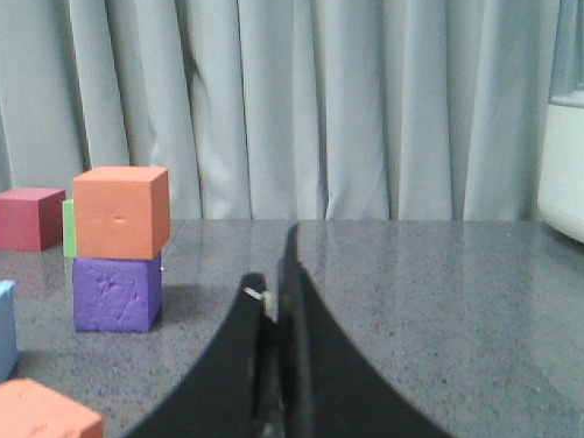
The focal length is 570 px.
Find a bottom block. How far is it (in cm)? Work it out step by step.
Pixel: (118, 294)
Edges: (74, 295), (161, 292)
Size in the image = √((161 - 74)² + (295 - 292)²) = 87 px
Real size ≈ 6.9 cm
Distance from the camera = focal length × real size / size in the image = 570 × 6.9 / 87 = 45.2 cm
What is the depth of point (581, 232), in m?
0.636
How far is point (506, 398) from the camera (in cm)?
36.5
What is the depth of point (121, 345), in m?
0.434
